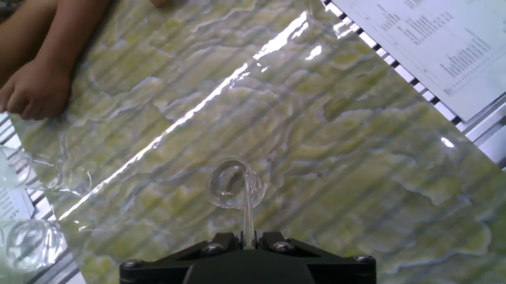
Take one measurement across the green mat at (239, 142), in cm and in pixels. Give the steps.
Physical size ~ 78.2 cm
Edge pixels: (21, 142), (470, 142)
Apparent size = 470 - 21 = 449 px
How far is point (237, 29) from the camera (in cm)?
63.5
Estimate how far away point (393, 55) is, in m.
0.55
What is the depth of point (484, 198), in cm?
46.6
